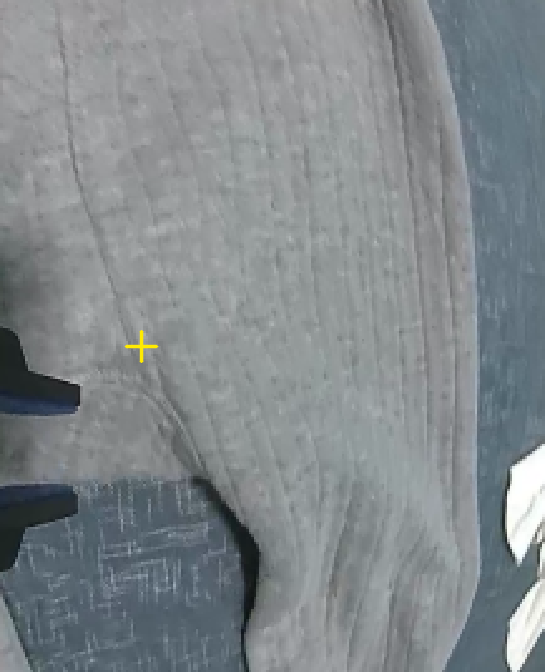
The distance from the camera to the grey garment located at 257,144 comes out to 21 cm.
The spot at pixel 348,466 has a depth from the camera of 22 cm.
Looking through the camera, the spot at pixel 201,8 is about 18 cm away.
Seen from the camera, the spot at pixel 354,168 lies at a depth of 24 cm.
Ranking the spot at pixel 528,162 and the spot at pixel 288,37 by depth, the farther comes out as the spot at pixel 528,162.
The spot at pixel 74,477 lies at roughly 18 cm from the camera.
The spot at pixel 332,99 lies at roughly 22 cm from the camera.
